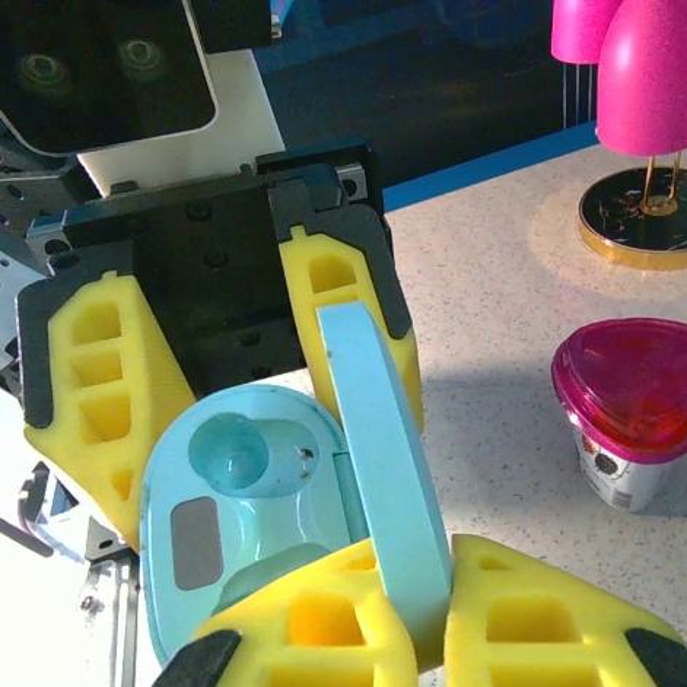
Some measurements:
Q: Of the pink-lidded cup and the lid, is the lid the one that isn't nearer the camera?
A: no
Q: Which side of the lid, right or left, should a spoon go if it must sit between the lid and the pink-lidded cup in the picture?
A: right
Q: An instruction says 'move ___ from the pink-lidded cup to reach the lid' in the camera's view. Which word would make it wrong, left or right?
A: right
